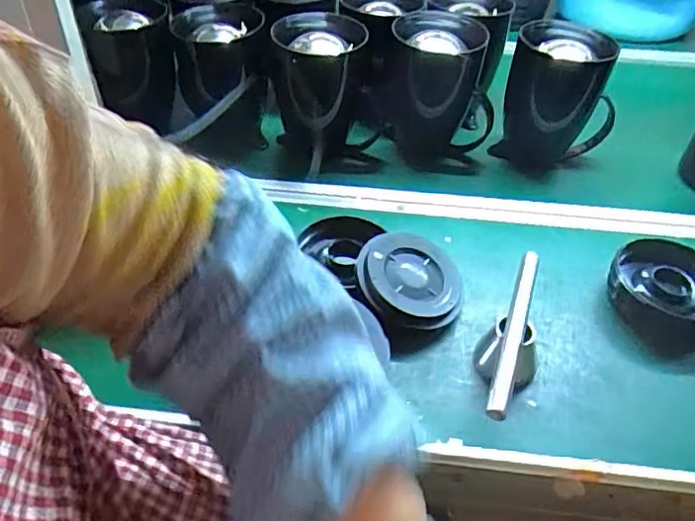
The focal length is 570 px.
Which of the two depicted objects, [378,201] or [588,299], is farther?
[378,201]

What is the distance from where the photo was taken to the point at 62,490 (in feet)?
0.899

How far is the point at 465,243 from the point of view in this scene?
73.6 cm

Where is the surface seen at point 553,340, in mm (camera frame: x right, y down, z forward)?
(222, 84, 636)

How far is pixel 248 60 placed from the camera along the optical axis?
0.765 metres

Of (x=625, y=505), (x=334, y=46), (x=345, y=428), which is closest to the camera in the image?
(x=345, y=428)

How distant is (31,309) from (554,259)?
0.621 metres

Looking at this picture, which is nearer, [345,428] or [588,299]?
[345,428]

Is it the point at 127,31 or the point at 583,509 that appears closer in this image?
the point at 583,509

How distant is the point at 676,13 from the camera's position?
1222 millimetres

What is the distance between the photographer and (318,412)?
0.927ft

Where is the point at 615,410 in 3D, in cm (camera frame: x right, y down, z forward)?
(25.7, 14.2, 57.2)

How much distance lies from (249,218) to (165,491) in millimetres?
203

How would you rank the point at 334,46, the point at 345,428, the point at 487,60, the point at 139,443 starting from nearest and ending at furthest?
the point at 345,428 → the point at 139,443 → the point at 334,46 → the point at 487,60

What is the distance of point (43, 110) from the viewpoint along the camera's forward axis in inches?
9.12

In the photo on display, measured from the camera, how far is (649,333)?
0.651 m

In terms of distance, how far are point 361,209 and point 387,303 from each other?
0.727 ft

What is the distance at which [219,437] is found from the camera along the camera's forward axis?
0.292m

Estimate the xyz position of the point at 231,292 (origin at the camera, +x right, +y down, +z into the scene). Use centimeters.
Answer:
(-6.1, 1.5, 29.8)

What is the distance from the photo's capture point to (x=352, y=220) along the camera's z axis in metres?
0.701

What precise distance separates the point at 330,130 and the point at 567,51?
0.355m

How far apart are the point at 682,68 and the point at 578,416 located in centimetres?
88.2

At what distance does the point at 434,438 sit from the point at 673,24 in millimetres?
1166
